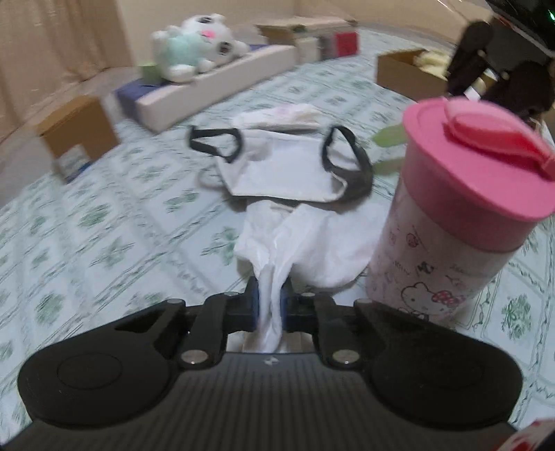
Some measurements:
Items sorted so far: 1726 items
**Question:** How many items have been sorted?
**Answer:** 1726 items

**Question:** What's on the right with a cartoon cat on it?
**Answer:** It's a pink container with a Hello Kitty design.

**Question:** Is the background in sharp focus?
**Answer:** No, it's blurry.

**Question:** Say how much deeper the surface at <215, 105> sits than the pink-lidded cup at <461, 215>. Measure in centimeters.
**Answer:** 35cm

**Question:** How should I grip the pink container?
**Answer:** Gently around its sides, keeping it upright.

